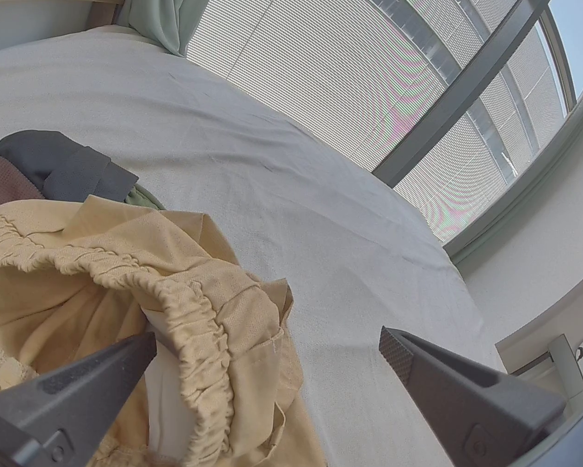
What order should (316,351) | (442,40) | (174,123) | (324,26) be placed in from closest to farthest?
(316,351), (174,123), (324,26), (442,40)

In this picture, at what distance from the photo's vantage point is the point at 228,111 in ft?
1.981

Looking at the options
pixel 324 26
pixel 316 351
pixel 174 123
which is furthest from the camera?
pixel 324 26

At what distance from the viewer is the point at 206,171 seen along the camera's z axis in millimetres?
362

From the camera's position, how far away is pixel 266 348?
4.28 inches

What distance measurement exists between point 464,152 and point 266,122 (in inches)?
51.49

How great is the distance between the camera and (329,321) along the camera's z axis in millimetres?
327

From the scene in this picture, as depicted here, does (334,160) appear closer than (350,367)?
No

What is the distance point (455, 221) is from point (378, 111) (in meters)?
1.111

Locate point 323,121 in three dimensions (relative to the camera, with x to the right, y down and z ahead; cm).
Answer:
(17.6, -57.5, 115.9)

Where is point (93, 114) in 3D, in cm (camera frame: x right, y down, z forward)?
(-29.9, -17.8, 26.2)

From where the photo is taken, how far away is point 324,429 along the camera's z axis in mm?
218

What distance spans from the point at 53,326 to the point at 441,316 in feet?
2.539

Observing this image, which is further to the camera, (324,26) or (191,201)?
(324,26)

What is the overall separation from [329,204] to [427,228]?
3.352 ft

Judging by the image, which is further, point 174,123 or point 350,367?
point 174,123

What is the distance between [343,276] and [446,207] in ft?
5.209

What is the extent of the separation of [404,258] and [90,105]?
833mm

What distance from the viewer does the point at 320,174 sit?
71.2cm

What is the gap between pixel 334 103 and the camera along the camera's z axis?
43.26 inches

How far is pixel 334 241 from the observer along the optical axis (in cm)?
48.5

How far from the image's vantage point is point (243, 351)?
94 millimetres

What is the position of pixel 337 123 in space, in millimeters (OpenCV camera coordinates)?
(250, -571, 1183)
